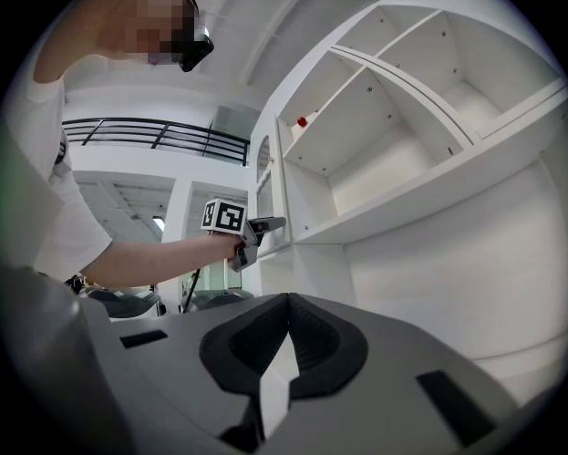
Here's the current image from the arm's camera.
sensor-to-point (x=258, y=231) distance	324 mm.
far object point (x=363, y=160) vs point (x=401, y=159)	Point (x=363, y=160).
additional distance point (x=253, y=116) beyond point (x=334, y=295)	2687 mm.
